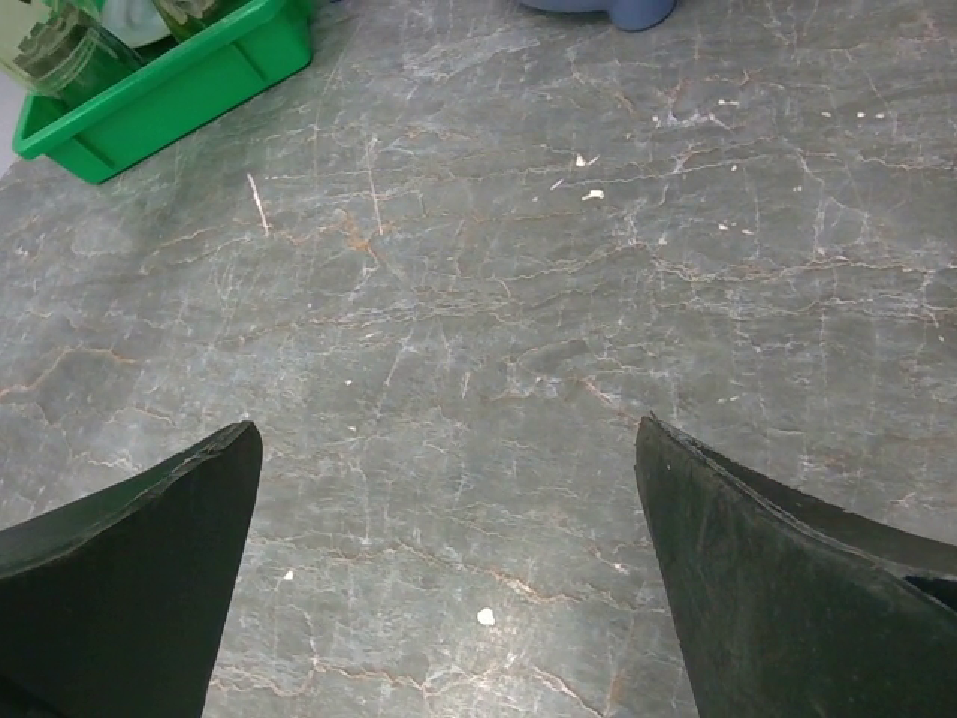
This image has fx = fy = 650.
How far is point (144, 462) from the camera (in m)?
0.366
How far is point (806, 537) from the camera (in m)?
0.080
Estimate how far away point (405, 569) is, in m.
0.273
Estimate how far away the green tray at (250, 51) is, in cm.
48.9
